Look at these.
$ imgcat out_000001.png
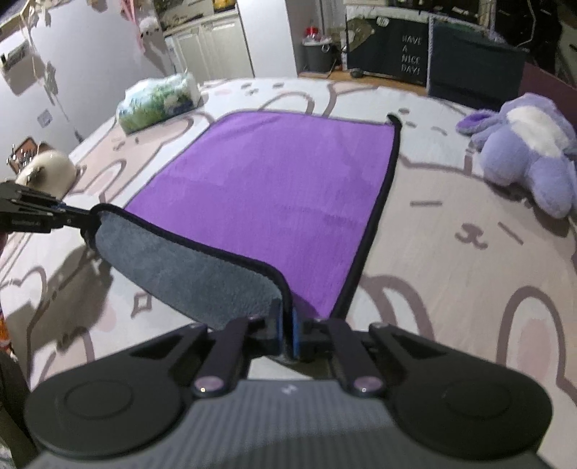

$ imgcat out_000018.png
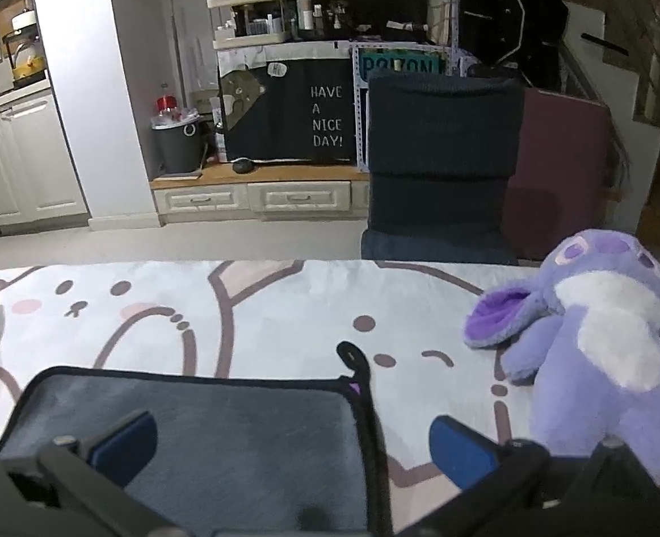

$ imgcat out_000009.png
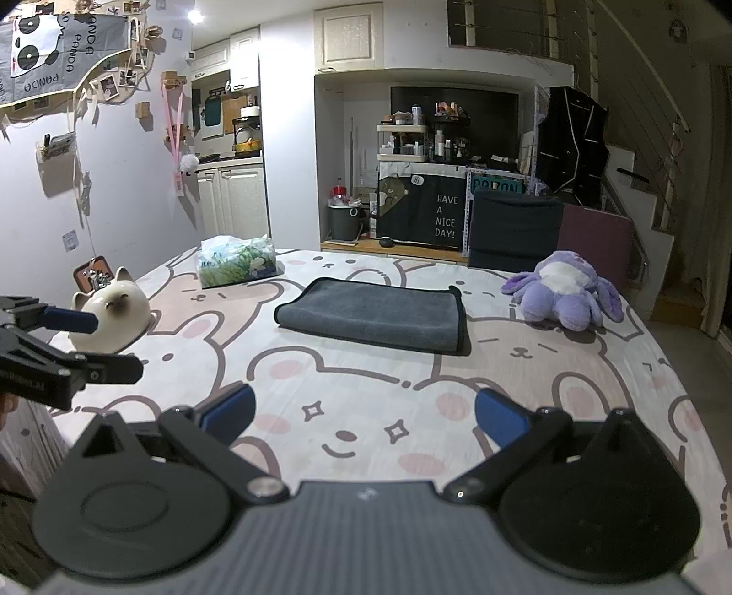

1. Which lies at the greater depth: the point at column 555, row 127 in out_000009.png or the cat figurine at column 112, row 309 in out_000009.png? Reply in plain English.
Of the pair the point at column 555, row 127 in out_000009.png and the cat figurine at column 112, row 309 in out_000009.png, the one farther out is the point at column 555, row 127 in out_000009.png.
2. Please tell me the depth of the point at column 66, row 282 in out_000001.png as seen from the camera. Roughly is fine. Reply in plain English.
In camera coordinates, the point at column 66, row 282 in out_000001.png has a depth of 25cm.
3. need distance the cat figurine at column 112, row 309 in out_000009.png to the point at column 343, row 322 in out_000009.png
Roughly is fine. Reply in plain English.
Between the cat figurine at column 112, row 309 in out_000009.png and the point at column 343, row 322 in out_000009.png, the distance is 41cm.
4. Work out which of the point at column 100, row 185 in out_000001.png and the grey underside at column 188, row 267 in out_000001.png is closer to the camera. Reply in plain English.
Of the point at column 100, row 185 in out_000001.png and the grey underside at column 188, row 267 in out_000001.png, the one in front from the camera's view is the grey underside at column 188, row 267 in out_000001.png.
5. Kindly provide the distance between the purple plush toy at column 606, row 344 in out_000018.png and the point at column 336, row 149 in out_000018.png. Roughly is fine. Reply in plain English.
Going straight from the purple plush toy at column 606, row 344 in out_000018.png to the point at column 336, row 149 in out_000018.png covers 179cm.
